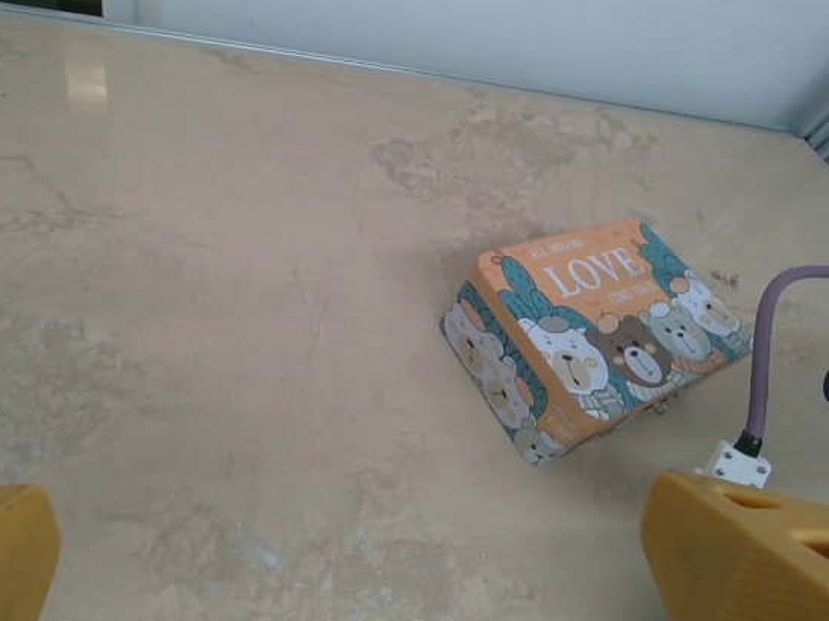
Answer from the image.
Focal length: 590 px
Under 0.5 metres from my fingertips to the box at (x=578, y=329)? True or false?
true
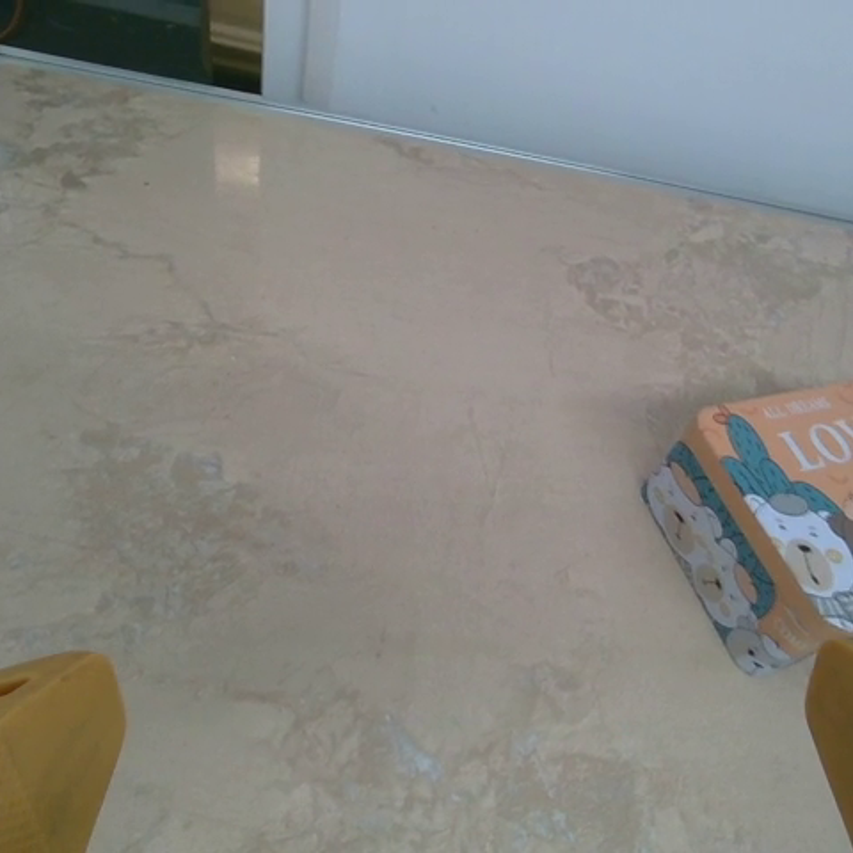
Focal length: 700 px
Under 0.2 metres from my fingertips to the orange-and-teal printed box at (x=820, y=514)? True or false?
false
